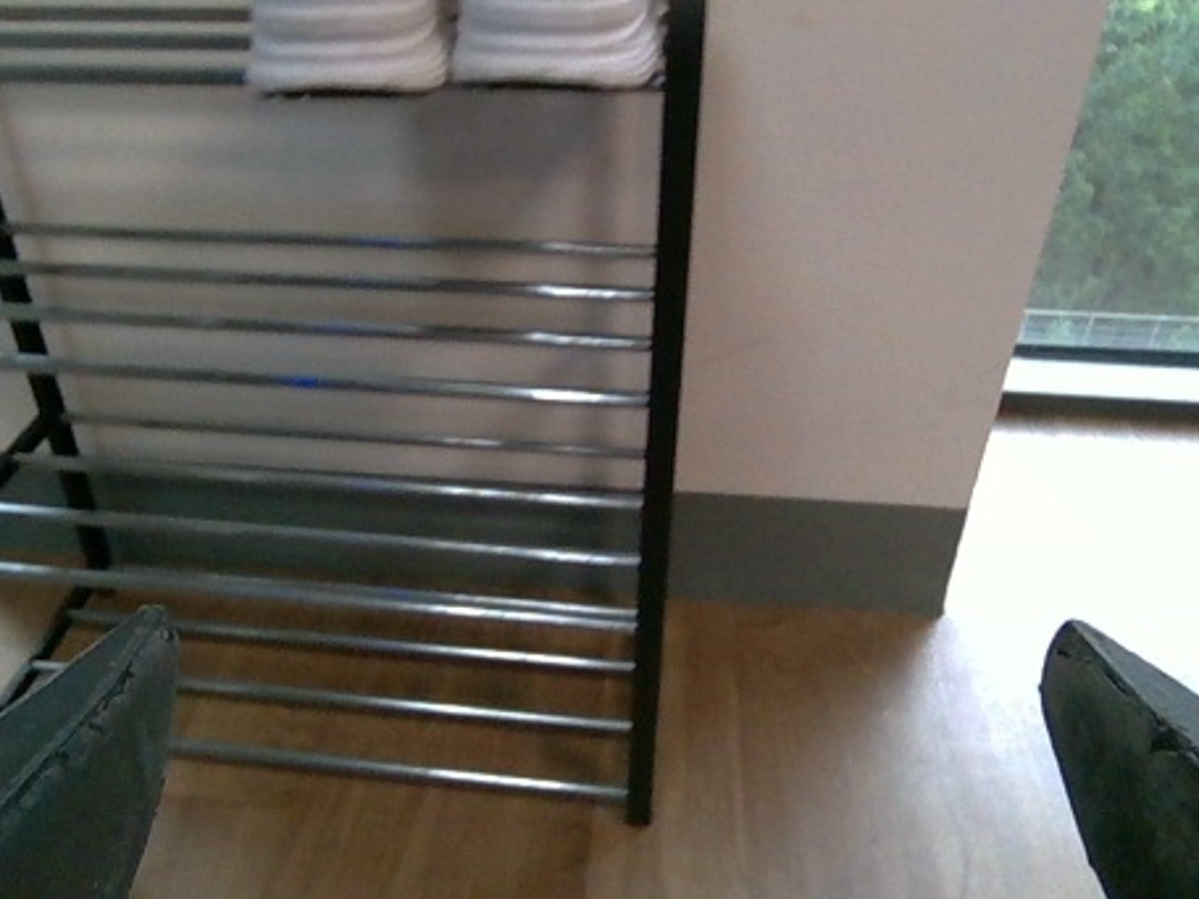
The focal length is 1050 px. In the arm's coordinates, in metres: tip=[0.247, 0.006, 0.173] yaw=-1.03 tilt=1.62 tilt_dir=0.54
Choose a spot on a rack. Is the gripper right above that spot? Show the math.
Rack: pixel (671, 348)
Where the gripper would land: below the picture
Offset right in the picture ≈ 0.053 m
Offset up in the picture ≈ 0.359 m
Picture right, in the arm's axes = (cos(yaw), sin(yaw)) = (cos(-1.03), sin(-1.03)) = (0.515, -0.857)
Picture up, in the arm's axes = (-sin(yaw), cos(yaw)) = (0.857, 0.515)
Move = offset right * picture right + offset up * picture up = 0.053 * (0.515, -0.857) + 0.359 * (0.857, 0.515) = (0.335, 0.139) m
New position = tip + move = (0.247, 0.006) + (0.335, 0.139) = (0.582, 0.145) m
Length of the move = sqrt(0.335^2 + 0.139^2) = 0.363 m
Lined up (within 0.02 m)? 0.363 >= 0.02, so no
